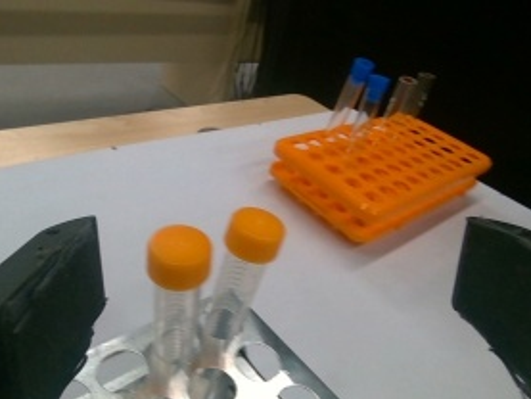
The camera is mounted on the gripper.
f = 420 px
Relative to the orange rack at (369, 179), the orange cap at (181, 244) is on the left in the image.
Toward the orange rack at (369, 179), the orange cap at (181, 244) must move in the image in this vertical direction: up.
toward the orange cap at (181, 244), the camera-relative depth direction for the orange rack at (369, 179): closer
